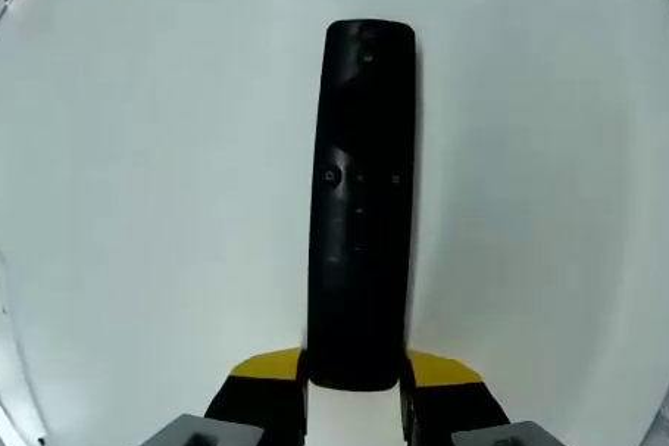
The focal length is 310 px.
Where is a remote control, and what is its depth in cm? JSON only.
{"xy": [363, 203], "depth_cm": 10.8}
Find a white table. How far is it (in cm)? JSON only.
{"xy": [138, 186], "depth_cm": 13.6}
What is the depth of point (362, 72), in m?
0.109
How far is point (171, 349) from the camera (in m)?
0.132
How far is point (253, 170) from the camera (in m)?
0.132
